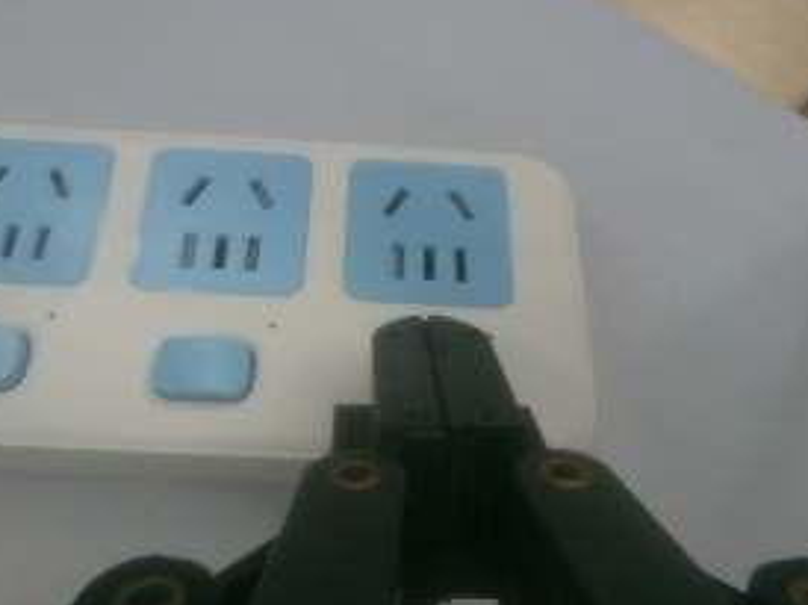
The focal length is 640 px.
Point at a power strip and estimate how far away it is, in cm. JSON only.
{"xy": [45, 296], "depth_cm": 12.3}
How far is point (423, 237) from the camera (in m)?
0.13
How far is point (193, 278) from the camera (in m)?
0.13
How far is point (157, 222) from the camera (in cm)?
13.1
